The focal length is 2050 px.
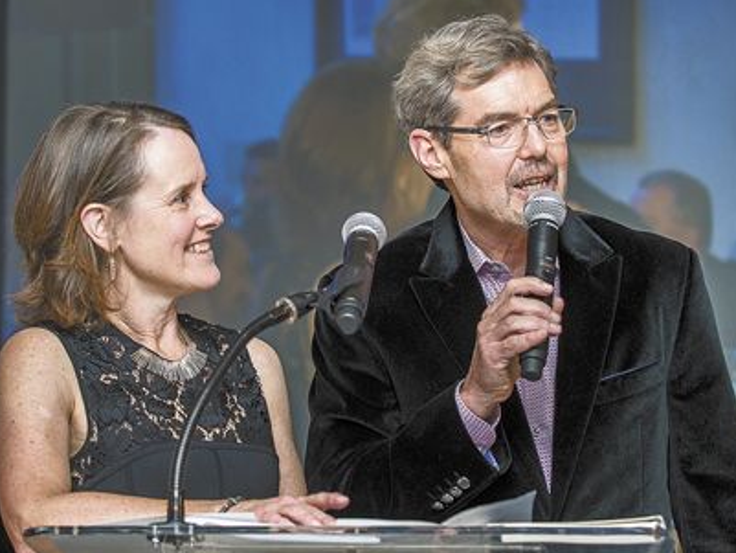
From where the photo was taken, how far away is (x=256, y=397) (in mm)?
3137

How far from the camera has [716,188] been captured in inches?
303

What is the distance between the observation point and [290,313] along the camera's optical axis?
94.0 inches

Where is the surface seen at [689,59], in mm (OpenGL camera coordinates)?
(1209, 815, -7730)

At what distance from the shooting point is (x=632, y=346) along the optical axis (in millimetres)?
2804

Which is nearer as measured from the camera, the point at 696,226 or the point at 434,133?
the point at 434,133

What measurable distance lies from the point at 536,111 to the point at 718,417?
49 centimetres

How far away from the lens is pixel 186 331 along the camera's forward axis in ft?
10.5

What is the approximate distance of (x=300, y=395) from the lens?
304 inches

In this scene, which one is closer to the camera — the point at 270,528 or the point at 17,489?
the point at 270,528

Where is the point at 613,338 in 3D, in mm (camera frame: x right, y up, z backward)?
(337, -86, -2810)

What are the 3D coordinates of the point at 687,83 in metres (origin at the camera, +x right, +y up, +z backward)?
(1.20, 0.72, -7.72)

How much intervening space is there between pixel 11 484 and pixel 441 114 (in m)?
0.81

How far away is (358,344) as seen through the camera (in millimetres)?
2897

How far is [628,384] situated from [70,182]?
35.3 inches

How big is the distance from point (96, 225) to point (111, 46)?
4.69 m

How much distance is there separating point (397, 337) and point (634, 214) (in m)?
4.85

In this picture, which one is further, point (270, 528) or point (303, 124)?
point (303, 124)

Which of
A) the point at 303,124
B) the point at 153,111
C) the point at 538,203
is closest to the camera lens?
the point at 538,203

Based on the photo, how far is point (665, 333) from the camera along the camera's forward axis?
112 inches

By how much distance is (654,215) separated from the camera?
7.66 m

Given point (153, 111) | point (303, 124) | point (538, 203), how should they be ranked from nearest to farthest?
point (538, 203) → point (153, 111) → point (303, 124)

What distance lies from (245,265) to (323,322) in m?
4.79
